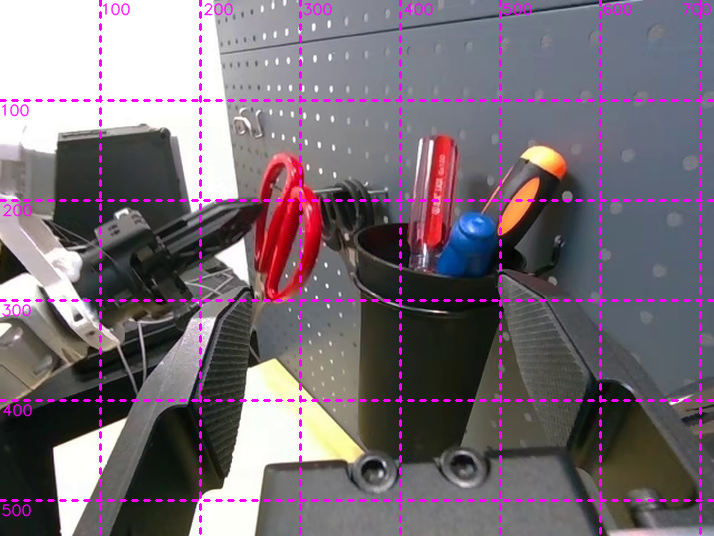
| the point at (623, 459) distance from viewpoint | 7.8 centimetres. |
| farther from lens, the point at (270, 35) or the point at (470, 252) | The point at (270, 35). |
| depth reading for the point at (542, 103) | 20.9 centimetres. |
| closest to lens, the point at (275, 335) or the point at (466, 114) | The point at (466, 114). |
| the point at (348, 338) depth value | 44.6 centimetres. |
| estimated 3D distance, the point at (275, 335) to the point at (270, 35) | 37.6 centimetres. |
